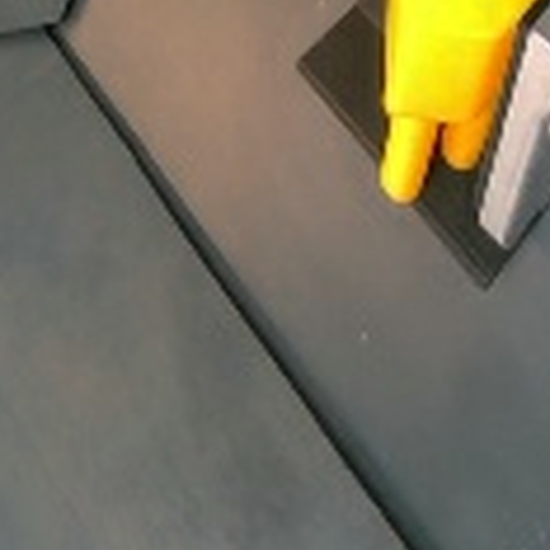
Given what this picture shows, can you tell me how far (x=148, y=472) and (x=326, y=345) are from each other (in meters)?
0.108

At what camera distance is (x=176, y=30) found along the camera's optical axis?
1.418 feet

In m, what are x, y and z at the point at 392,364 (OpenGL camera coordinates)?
(0.062, -0.034, -0.389)

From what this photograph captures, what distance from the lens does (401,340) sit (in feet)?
1.259

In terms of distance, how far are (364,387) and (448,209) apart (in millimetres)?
106

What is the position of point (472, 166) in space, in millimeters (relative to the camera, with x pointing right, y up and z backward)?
(90, 37, -329)

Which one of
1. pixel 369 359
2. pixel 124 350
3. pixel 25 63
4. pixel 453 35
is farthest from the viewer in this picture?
pixel 25 63

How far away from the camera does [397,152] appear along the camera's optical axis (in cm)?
30.3

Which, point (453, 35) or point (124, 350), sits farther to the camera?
point (124, 350)

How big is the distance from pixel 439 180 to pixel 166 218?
0.596 ft

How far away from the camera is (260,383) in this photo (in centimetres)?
41.6

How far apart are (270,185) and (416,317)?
0.099 m

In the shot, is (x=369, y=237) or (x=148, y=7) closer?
(x=369, y=237)

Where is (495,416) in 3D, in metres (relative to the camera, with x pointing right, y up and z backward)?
(0.108, -0.051, -0.362)

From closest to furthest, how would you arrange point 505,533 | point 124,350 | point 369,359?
point 505,533, point 369,359, point 124,350

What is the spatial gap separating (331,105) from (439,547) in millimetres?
182

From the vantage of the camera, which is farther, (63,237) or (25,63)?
(25,63)

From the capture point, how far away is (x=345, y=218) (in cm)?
39.0

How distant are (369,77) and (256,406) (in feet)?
0.497

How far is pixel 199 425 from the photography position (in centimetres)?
41.2

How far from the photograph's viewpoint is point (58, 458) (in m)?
0.412

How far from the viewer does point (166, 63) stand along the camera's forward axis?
44.0 cm

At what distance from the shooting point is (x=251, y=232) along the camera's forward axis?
426 mm
